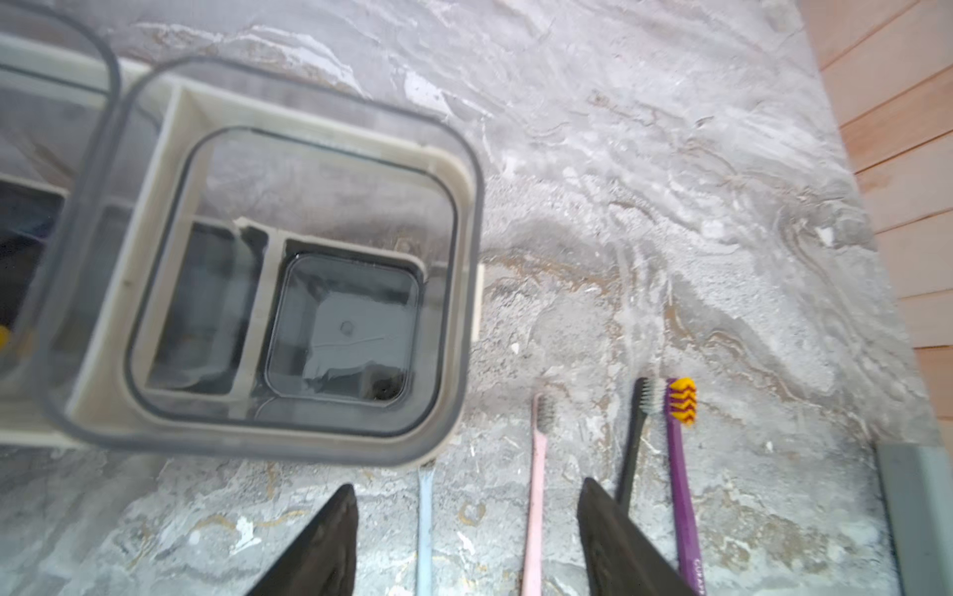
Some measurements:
[request] Is the toothbrush located at (544, 414) left or right of the gripper, and by how much?
[reply] About 43 millimetres to the right, I think.
[request] Forward gap along the approach axis between gripper tips and the toothbrush located at (544, 414)?
[reply] That'd be 79 millimetres.
